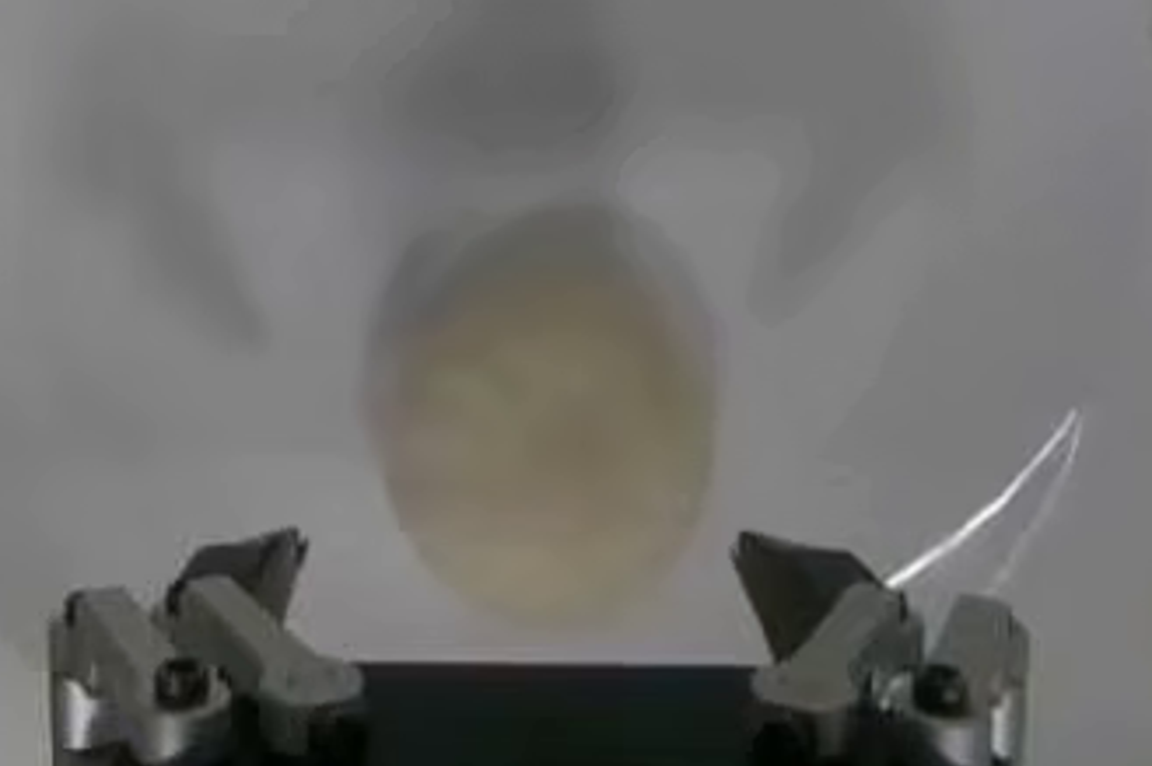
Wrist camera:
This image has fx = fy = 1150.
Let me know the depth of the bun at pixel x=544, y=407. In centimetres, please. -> The depth is 28.9 centimeters.
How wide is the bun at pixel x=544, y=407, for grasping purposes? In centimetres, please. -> roughly 9.2 centimeters
